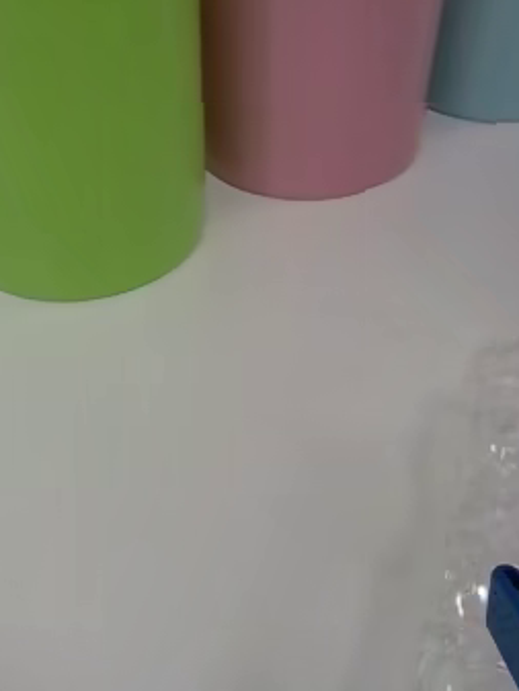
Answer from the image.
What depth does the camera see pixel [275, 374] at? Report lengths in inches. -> 15.9 inches
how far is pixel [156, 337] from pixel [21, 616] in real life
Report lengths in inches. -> 6.6 inches
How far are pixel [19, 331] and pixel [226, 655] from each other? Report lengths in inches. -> 8.6 inches
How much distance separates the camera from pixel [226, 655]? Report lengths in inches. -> 11.6 inches
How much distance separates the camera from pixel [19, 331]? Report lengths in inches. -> 17.0 inches
